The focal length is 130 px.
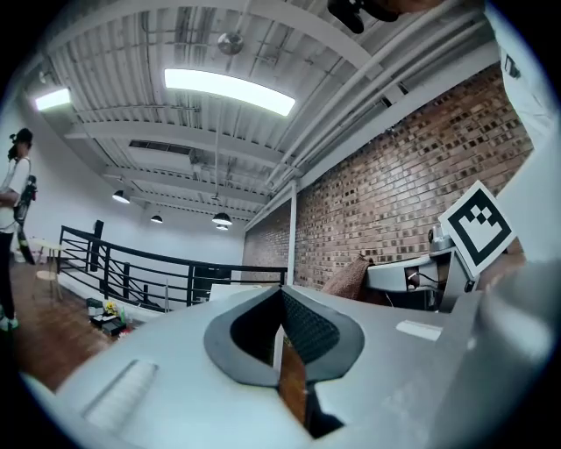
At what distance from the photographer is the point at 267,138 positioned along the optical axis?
2.03 m

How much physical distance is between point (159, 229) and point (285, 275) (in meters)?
5.79

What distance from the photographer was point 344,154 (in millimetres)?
1503

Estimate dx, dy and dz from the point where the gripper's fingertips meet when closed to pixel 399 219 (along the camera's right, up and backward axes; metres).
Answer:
(0.962, 0.066, -0.750)

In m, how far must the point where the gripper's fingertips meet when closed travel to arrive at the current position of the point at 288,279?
2.05

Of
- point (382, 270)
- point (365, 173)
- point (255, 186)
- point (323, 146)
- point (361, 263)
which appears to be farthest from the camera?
point (255, 186)

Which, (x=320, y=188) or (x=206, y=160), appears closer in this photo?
(x=320, y=188)

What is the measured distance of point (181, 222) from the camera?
5.04m

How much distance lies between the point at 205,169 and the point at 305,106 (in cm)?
212.8

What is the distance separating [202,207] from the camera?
489.6 centimetres

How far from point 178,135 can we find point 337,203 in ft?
8.40

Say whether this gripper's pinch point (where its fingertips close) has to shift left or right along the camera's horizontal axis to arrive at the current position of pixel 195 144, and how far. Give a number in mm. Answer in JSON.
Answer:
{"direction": "left", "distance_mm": 1338}

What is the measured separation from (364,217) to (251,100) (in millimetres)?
1512

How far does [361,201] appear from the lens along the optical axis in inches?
48.57

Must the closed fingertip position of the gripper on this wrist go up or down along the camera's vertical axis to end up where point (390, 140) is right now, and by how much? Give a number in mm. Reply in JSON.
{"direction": "up", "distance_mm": 837}

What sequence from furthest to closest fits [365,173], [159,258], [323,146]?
[323,146] > [159,258] > [365,173]

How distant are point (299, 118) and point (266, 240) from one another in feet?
9.88

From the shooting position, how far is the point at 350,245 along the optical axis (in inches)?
50.58

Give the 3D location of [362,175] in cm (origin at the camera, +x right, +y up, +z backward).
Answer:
(89.2, 49.0, -125.1)

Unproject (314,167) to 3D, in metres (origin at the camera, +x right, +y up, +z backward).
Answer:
(0.587, 0.906, -2.118)

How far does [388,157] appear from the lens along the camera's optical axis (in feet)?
3.19

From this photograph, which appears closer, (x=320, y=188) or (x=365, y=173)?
(x=365, y=173)

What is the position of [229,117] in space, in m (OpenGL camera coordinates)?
(-0.755, 1.566, -1.615)

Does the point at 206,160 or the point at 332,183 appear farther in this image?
the point at 206,160

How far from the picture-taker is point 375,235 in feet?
3.42

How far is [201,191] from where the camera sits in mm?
3323

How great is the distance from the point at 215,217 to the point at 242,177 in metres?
1.23
